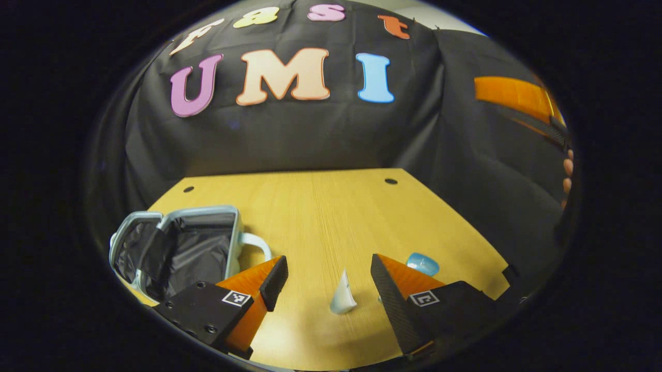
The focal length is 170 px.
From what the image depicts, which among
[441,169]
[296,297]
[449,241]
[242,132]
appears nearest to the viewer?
[296,297]

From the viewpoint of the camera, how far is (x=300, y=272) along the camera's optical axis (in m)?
0.259

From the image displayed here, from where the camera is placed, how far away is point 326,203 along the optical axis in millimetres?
468

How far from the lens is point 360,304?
201mm

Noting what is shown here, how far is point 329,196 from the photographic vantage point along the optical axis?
0.501 metres

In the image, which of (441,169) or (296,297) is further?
(441,169)

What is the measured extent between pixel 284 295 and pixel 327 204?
0.299 meters

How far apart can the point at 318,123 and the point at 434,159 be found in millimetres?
597

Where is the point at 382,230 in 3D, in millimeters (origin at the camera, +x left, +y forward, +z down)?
(-121, 364, 109)

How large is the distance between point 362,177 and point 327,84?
0.432 metres

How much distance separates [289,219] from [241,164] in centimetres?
40.9

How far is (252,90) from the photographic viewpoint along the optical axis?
1.484ft

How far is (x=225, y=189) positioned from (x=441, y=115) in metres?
1.016

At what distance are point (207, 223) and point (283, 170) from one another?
1.392 feet

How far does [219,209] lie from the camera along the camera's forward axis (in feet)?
0.997

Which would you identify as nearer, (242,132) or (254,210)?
(254,210)

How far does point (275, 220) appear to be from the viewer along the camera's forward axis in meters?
0.390

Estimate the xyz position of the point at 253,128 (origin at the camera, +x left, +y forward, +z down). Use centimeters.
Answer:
(29.2, 54.2, -26.2)

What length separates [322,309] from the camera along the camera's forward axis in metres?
0.192

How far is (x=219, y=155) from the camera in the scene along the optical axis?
57.2cm

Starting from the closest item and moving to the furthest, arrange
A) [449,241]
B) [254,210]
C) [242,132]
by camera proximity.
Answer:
1. [449,241]
2. [254,210]
3. [242,132]

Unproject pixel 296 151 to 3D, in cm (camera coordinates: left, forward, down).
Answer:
(13.5, 63.0, -17.4)
